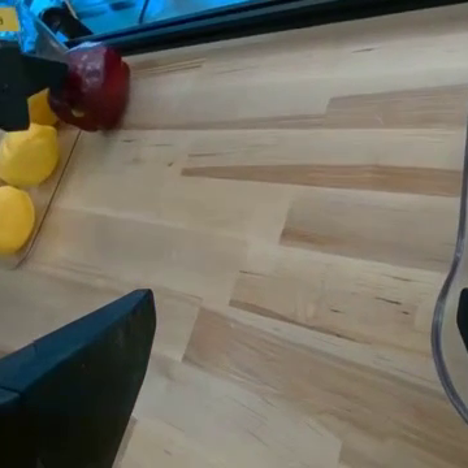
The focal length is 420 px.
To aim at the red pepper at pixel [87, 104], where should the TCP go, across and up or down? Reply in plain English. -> Approximately 183 mm to the left and 32 mm up.
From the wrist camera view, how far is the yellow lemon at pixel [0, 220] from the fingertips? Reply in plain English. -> That's about 391 mm.
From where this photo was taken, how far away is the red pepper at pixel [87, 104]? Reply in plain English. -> Its depth is about 382 mm.
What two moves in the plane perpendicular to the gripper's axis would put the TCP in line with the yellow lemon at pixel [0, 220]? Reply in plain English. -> To line the gripper up with the yellow lemon at pixel [0, 220] in its own frame, it should move 269 mm to the left and 70 mm down.
